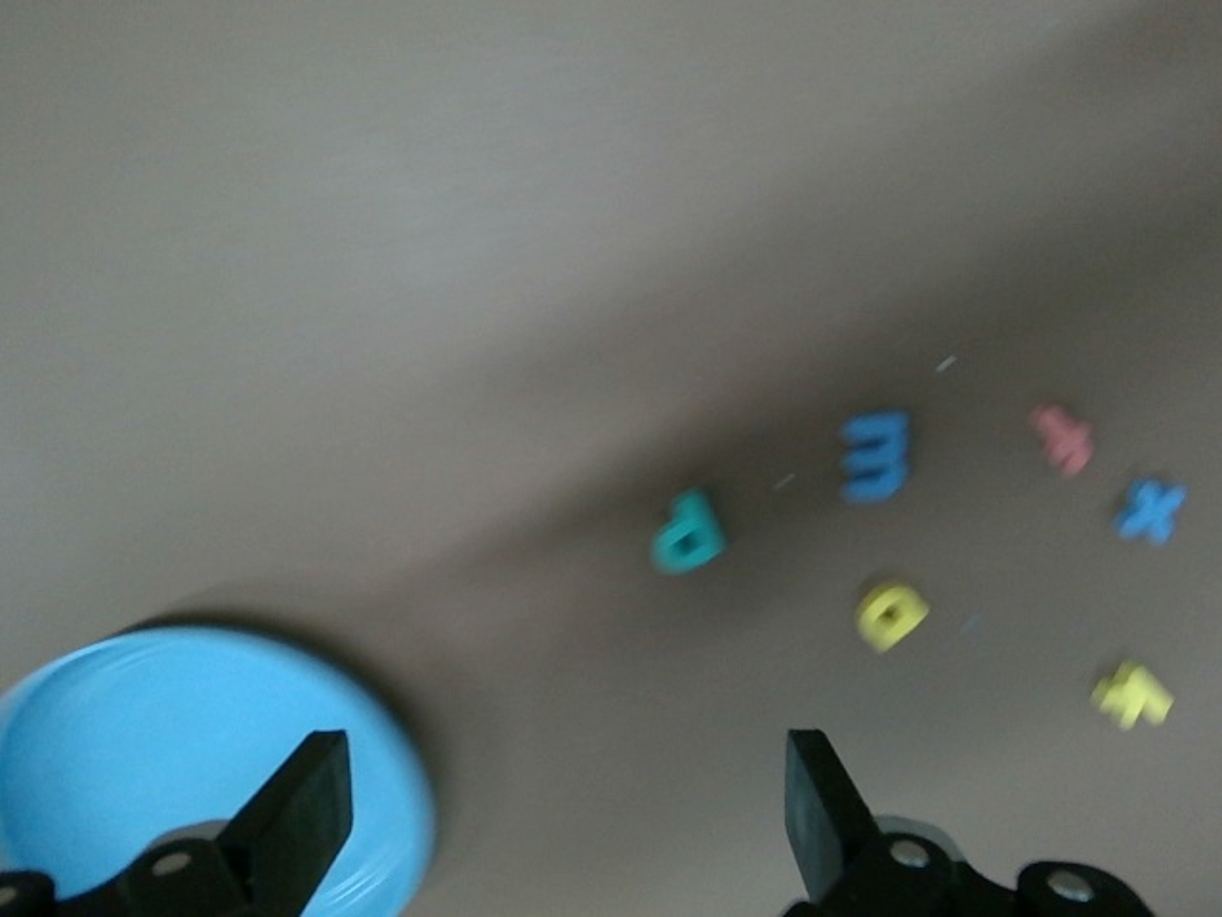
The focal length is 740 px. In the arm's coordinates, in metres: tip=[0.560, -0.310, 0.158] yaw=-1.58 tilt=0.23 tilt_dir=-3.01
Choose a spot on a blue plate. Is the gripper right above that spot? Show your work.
Blue plate: pixel (174, 746)
Going straight down, the gripper lands at: (580, 485)
Gap right in the image ~ -0.198 m
Gap up in the image ~ -0.122 m
Image right, in the arm's axes = (cos(yaw), sin(yaw)) = (cos(-1.58), sin(-1.58)) = (-0.009, -1.000)
Image up, in the arm's axes = (-sin(yaw), cos(yaw)) = (1.000, -0.009)
Move = gap right * image right + gap up * image up = -0.198 * (-0.009, -1.000) + (-0.122) * (1.000, -0.009) = (-0.120, 0.199) m
New position = tip + move = (0.560, -0.310) + (-0.120, 0.199) = (0.440, -0.111) m
Distance to move = sqrt((-0.120)**2 + 0.199**2) = 0.232 m
Lined up (within 0.02 m)? 0.232 >= 0.02, so no
